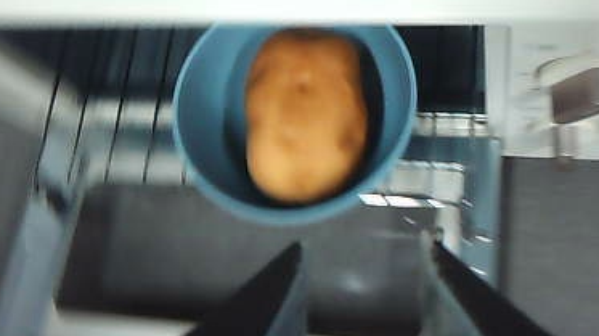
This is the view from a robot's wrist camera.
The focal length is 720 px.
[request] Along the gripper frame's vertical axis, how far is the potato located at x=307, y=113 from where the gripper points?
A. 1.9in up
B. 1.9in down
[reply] B. 1.9in down
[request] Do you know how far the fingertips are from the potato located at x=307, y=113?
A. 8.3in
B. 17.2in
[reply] A. 8.3in
